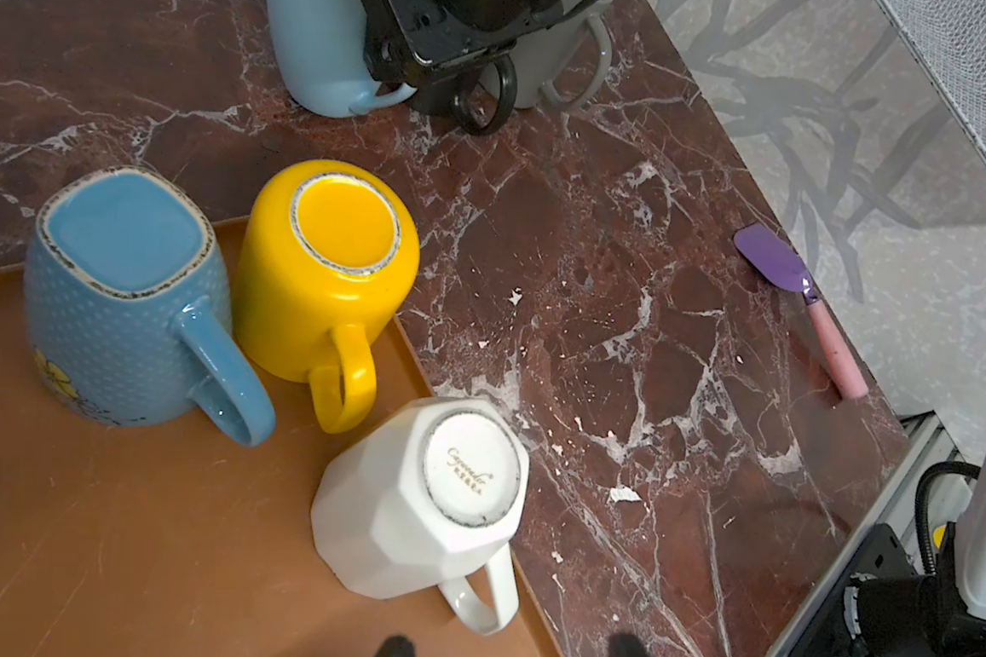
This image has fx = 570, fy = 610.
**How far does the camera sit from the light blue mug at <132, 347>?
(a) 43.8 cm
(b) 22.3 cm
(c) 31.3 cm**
(b)

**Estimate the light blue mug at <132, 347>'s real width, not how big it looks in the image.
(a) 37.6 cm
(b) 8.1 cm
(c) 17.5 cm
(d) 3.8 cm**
(b)

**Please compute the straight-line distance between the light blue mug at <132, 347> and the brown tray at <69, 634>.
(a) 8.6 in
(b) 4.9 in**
(b)

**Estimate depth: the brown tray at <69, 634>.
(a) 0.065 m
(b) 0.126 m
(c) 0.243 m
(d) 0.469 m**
(c)

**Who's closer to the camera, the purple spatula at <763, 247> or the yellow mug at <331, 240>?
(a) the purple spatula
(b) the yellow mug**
(b)

